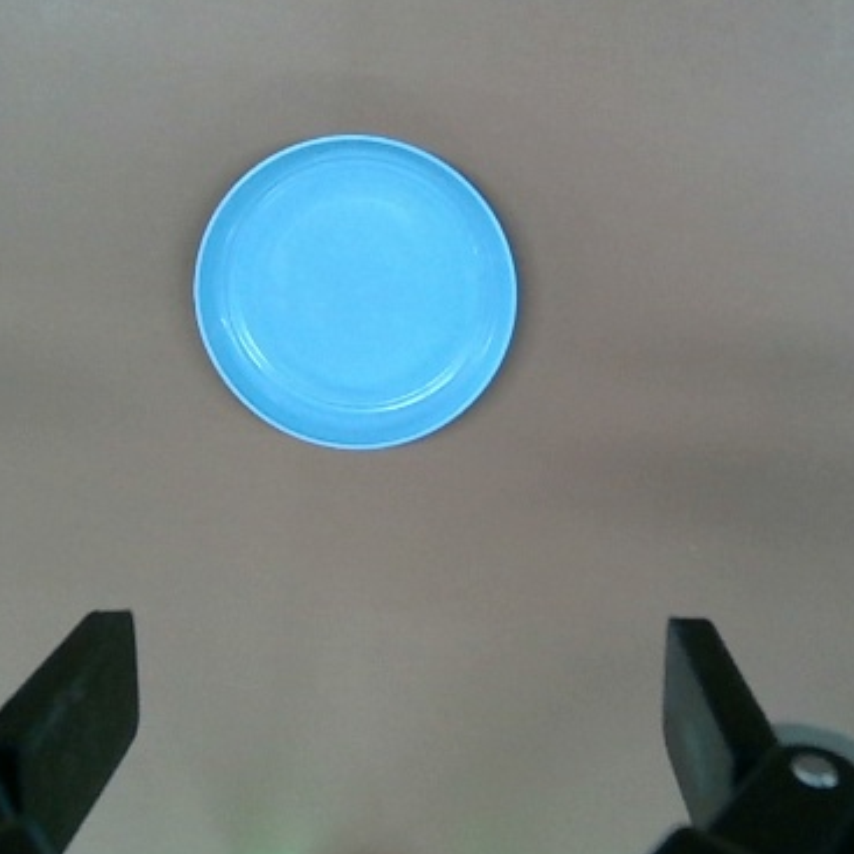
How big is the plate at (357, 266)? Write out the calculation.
True size ≈ 19.9 cm
Opposite edges: (194, 292), (515, 292)
Size in pixels = 515 − 194 = 321 px
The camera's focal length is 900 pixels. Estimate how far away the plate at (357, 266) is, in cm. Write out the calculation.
Depth = focal length × true size / size in pixels = 900 × 19.9 / 321 = 55.8 cm
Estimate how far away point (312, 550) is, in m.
0.61
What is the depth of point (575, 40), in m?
0.55
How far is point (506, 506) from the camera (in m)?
0.61
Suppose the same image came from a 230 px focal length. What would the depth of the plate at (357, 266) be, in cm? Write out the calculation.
Depth = focal length × true size / size in pixels = 230 × 19.9 / 321 = 14.3 cm
